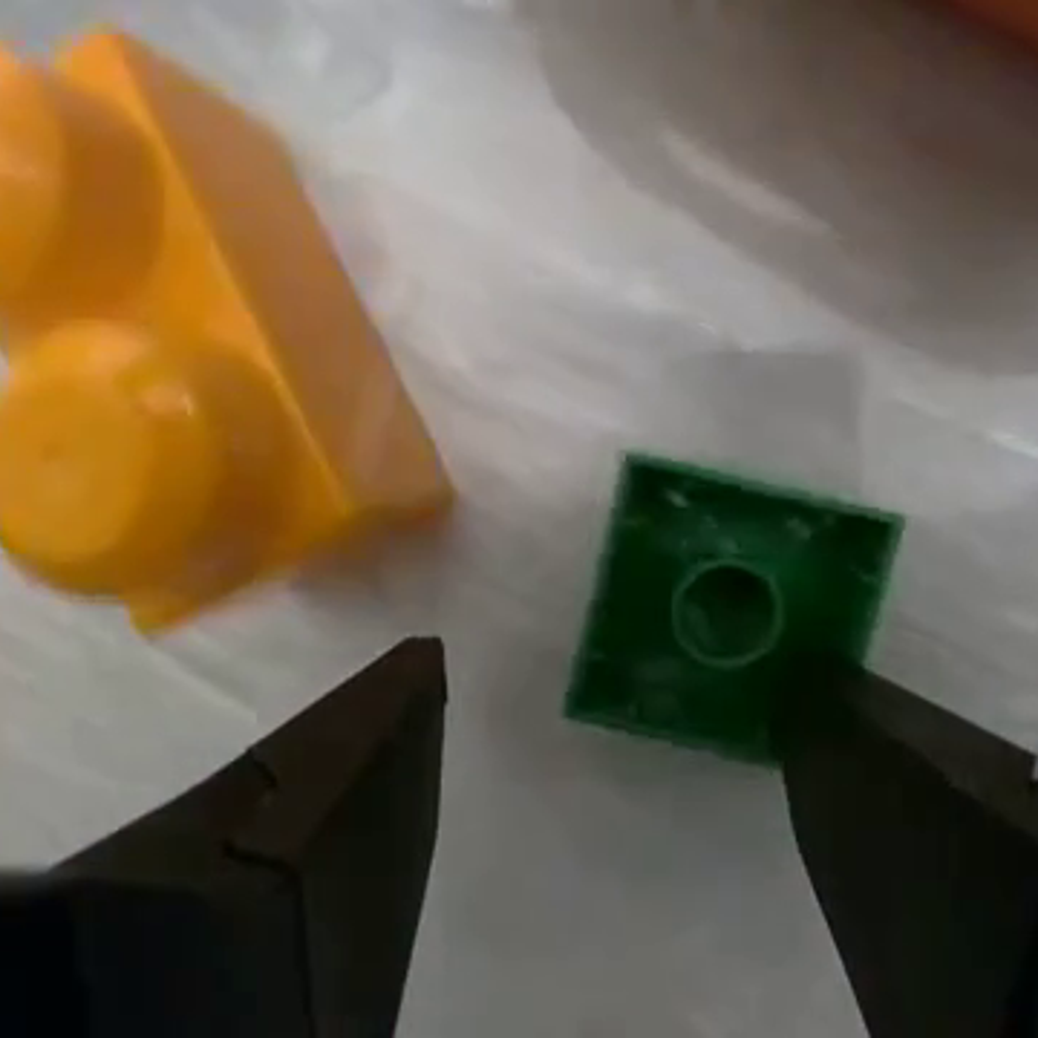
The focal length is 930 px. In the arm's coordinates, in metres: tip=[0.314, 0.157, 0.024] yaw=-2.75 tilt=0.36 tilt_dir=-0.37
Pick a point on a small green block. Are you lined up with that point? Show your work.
Small green block: pixel (748, 563)
Going straight down, the gripper lands at: (639, 663)
Gap right in the image ≈ 0.013 m
Gap up in the image ≈ 0.014 m
Image right, in the arm's axes = (cos(yaw), sin(yaw)) = (cos(-2.75), sin(-2.75)) = (-0.924, -0.382)
Image up, in the arm's axes = (-sin(yaw), cos(yaw)) = (0.382, -0.924)
Move = gap right × image right + gap up × image up = 0.013 × (-0.924, -0.382) + 0.014 × (0.382, -0.924) = (-0.007, -0.018) m
Goal = tip + move = (0.314, 0.157) + (-0.007, -0.018) = (0.307, 0.139) m
Length of the move = √((-0.007)² + (-0.018)²) = 0.019 m
Lined up (within 0.02 m)? 0.019 < 0.02, so yes
